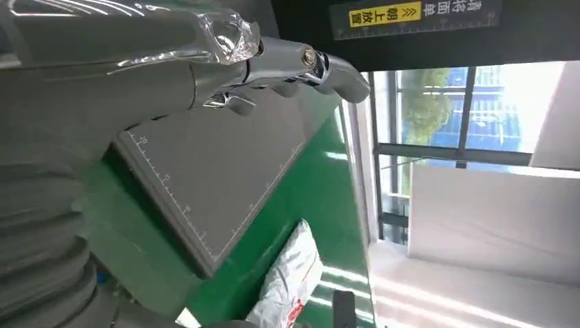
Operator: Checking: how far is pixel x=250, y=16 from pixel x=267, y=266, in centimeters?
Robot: 43.4 centimeters.
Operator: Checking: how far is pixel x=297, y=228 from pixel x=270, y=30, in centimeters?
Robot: 40.1 centimeters.
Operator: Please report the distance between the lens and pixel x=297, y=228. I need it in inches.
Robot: 25.3 inches.
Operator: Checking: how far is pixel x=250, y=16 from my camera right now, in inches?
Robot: 15.9 inches.
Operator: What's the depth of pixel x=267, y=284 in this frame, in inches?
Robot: 21.5 inches.
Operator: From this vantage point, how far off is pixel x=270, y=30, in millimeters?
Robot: 440 millimeters.
